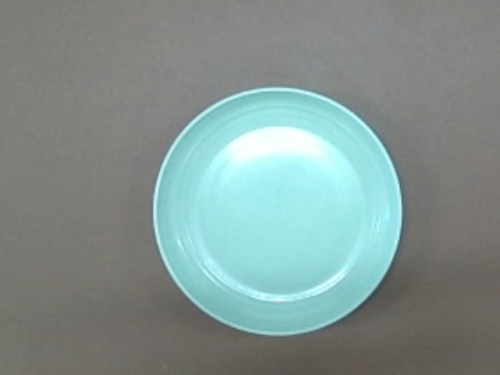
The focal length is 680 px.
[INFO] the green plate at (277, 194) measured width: 19.7 centimeters
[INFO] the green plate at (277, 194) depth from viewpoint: 56.3 centimeters
